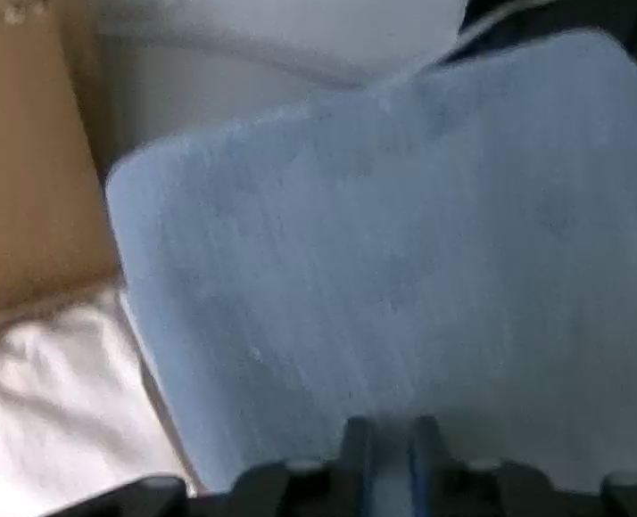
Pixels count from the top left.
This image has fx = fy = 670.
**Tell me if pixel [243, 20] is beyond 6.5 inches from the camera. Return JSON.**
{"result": true}

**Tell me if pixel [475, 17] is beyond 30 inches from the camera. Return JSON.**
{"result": false}

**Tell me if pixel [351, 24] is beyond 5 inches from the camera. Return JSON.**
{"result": true}

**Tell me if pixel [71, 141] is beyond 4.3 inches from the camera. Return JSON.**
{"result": true}

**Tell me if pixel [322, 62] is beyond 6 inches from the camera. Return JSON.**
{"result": true}

